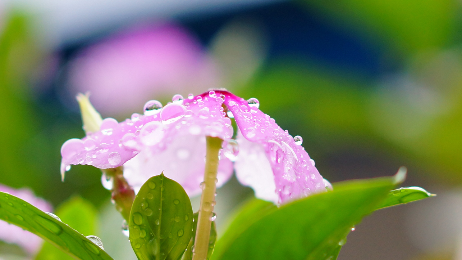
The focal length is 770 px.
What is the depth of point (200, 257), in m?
0.12
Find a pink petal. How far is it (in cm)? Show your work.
Location: (148, 133)
Endpoints: (62, 157), (223, 111)
Size in pixels = √((223 - 62)² + (157 - 111)²) = 167 px
Real size ≈ 2.4 cm
Distance from the camera = focal length · real size / size in pixels = 770 · 2.4 / 167 = 11.1 cm
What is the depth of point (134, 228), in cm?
11.9
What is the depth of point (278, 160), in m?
0.11
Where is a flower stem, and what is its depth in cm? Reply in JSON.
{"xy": [204, 220], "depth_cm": 11.9}
